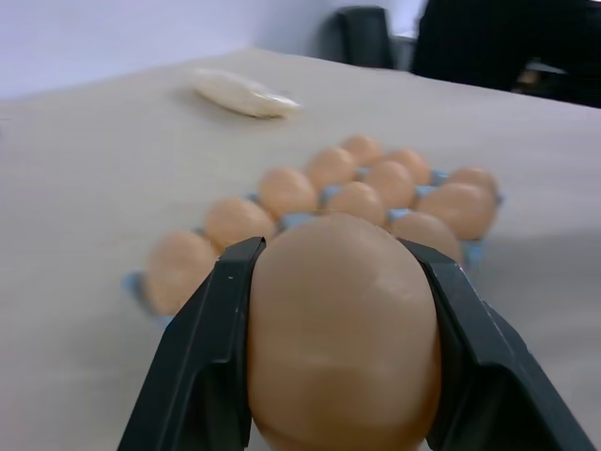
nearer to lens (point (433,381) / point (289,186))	Point (433,381).
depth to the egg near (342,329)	6.3 cm.
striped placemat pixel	No striped placemat in this image.
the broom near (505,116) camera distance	Not found.
